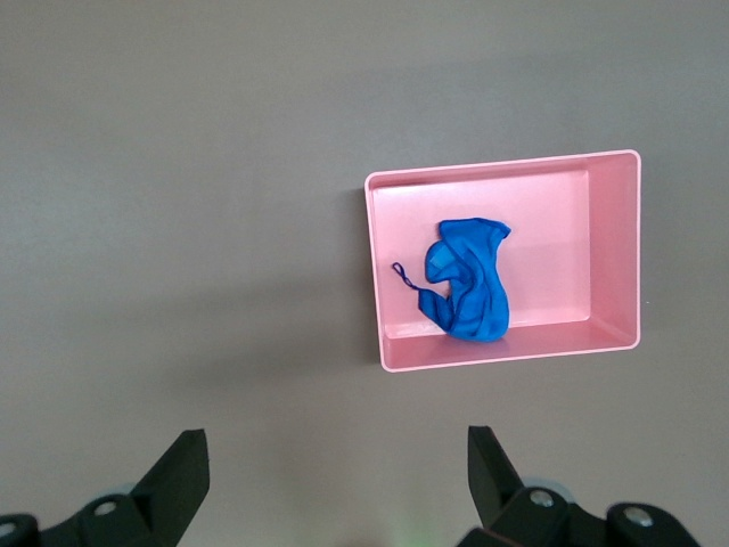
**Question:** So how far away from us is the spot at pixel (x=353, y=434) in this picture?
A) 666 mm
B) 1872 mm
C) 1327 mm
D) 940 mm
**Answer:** A)

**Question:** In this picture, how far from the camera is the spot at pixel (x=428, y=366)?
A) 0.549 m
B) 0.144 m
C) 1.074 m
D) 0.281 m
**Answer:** A)

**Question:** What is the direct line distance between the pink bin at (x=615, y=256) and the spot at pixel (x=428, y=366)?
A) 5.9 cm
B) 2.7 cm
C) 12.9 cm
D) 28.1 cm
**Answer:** D)

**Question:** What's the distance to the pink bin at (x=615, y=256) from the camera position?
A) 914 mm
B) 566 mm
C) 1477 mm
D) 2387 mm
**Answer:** B)

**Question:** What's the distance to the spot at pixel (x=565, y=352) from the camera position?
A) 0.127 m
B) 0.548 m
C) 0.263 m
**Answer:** B)

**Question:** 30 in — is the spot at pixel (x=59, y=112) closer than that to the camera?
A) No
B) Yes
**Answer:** B)

